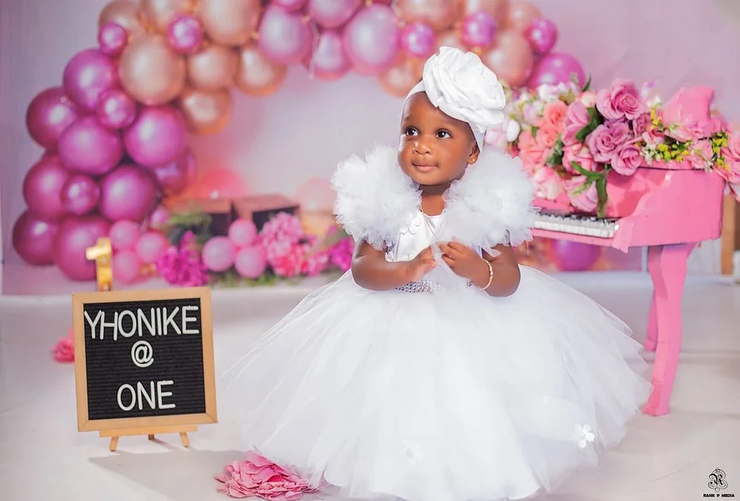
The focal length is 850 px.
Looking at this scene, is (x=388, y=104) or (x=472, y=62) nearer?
(x=472, y=62)

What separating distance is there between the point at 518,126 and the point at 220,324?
2.25m

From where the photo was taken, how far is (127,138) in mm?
6152

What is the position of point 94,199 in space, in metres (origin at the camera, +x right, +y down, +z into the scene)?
(-2.02, -0.37, 6.20)

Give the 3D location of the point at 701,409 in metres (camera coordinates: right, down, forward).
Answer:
(1.37, 0.66, 3.51)

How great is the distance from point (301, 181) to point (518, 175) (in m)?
4.02

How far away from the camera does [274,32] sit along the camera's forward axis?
615 centimetres

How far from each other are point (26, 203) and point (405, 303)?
4.61 metres

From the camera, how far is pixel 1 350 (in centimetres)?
468

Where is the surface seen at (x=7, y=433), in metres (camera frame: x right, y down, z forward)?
(-1.42, 0.72, 3.30)

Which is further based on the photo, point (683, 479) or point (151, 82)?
point (151, 82)

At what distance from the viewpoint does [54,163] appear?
6.19 m

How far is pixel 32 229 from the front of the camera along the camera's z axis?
628cm

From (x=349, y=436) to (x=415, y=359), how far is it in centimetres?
28

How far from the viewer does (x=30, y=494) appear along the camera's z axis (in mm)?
2707

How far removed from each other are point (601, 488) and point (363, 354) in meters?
0.93

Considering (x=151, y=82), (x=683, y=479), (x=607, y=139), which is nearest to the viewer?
(x=683, y=479)

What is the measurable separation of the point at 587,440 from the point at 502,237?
641 millimetres

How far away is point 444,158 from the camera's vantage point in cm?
249

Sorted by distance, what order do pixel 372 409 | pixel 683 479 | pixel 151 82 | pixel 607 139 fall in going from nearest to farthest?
pixel 372 409, pixel 683 479, pixel 607 139, pixel 151 82

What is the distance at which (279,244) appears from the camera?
251 inches

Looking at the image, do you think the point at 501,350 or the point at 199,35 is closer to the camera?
the point at 501,350

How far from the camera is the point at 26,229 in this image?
6.28m
